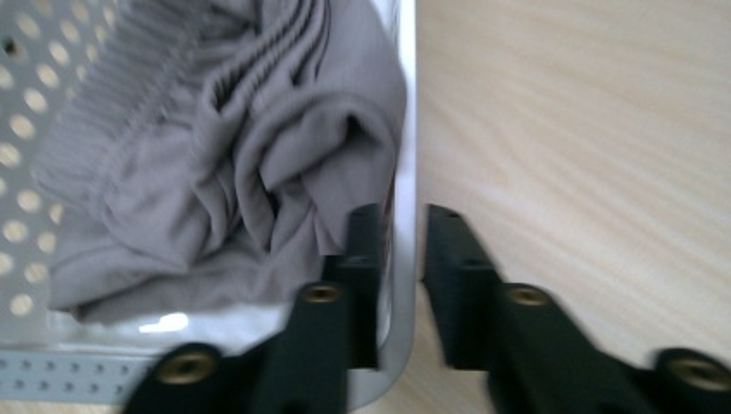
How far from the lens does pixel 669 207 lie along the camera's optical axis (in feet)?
0.571

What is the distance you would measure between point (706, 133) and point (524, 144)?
0.090 m

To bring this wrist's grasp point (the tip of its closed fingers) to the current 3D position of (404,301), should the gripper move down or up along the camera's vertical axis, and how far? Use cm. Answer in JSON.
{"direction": "down", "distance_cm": 1.9}

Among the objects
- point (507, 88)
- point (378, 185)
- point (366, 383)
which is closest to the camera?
point (366, 383)

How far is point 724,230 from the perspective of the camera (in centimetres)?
16.8

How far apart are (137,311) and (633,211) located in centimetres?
24.6

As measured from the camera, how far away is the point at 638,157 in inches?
7.29

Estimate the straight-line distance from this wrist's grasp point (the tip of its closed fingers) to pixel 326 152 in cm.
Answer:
5.3

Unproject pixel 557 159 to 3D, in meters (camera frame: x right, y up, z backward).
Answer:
(0.097, 0.024, -0.188)

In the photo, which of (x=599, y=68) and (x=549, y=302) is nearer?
(x=549, y=302)

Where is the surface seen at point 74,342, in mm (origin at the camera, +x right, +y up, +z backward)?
(-141, -66, -181)

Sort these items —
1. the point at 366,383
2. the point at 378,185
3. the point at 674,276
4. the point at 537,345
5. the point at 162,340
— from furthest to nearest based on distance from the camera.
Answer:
1. the point at 162,340
2. the point at 674,276
3. the point at 378,185
4. the point at 366,383
5. the point at 537,345

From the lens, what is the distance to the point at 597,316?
0.157 metres

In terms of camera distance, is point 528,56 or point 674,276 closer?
point 674,276

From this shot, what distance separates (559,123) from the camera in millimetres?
196

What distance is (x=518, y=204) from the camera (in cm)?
18.0

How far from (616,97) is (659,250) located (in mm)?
86

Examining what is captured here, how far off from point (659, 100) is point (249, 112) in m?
0.212

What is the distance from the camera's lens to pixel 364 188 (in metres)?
0.142

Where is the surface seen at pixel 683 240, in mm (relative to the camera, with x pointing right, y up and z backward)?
(144, -15, -168)

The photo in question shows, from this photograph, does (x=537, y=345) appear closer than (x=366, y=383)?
Yes

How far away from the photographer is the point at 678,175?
0.180 meters

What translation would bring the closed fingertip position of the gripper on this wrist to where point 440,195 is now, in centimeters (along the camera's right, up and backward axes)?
(2.8, 1.2, -7.3)

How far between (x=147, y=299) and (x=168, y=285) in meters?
0.013

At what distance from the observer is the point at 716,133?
18.8 cm

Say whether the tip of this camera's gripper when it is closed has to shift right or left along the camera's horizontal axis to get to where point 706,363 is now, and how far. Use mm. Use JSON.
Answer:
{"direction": "right", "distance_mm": 42}

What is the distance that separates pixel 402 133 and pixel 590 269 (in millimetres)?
105
